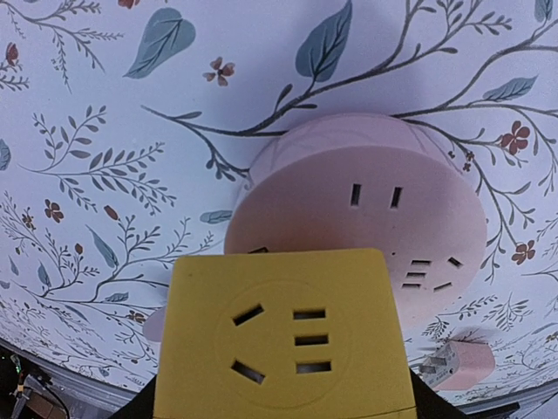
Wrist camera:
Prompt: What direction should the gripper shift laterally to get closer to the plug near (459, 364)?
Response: right

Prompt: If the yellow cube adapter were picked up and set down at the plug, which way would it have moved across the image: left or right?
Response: right

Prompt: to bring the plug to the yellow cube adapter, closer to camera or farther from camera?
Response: closer

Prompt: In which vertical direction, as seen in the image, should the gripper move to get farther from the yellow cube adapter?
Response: down

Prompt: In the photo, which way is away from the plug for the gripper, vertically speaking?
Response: up

